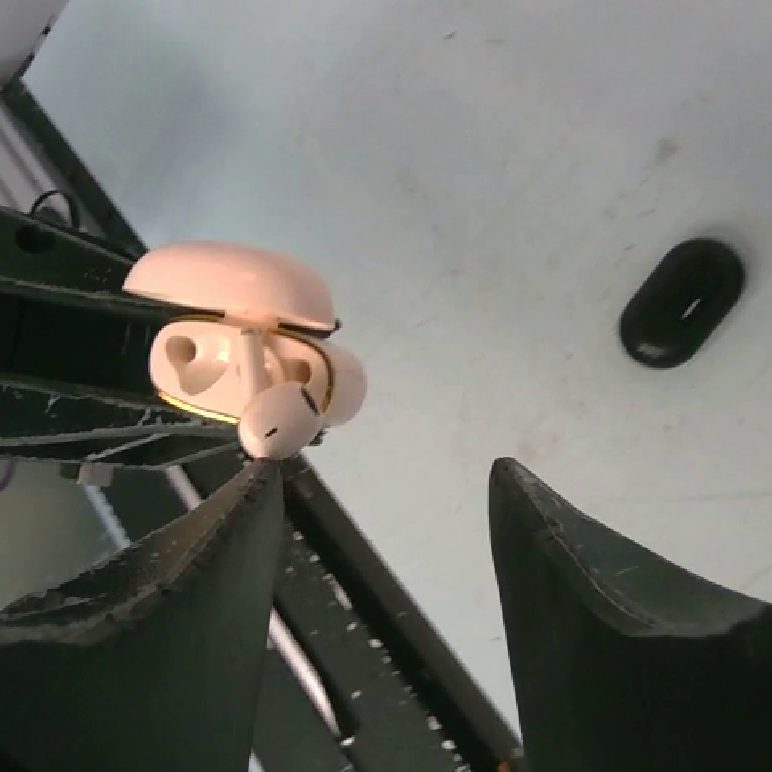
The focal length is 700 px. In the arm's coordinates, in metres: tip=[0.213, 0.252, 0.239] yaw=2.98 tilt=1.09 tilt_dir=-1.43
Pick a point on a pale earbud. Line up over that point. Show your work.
Pale earbud: pixel (279, 422)
Where the gripper would land: (617, 471)
Gap right in the picture ≈ -0.017 m
Gap up in the picture ≈ 0.010 m
Picture right, in the arm's axes = (cos(yaw), sin(yaw)) = (cos(2.98), sin(2.98)) = (-0.987, 0.161)
Picture up, in the arm's axes = (-sin(yaw), cos(yaw)) = (-0.161, -0.987)
Move = gap right × picture right + gap up × picture up = -0.017 × (-0.987, 0.161) + 0.010 × (-0.161, -0.987) = (0.015, -0.013) m
Target = tip + move = (0.213, 0.252) + (0.015, -0.013) = (0.228, 0.239) m
Distance to move = √(0.015² + (-0.013)²) = 0.01985 m
Lined up before the move (within 0.02 m)? 0.01985 < 0.02, so yes
